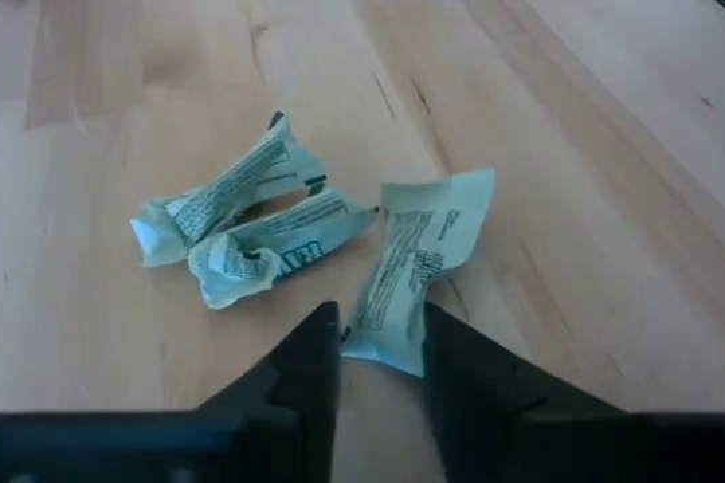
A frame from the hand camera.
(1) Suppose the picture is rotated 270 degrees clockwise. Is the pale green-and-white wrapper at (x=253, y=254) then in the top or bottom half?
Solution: bottom
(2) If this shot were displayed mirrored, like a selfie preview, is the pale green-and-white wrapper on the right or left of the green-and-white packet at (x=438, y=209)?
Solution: right
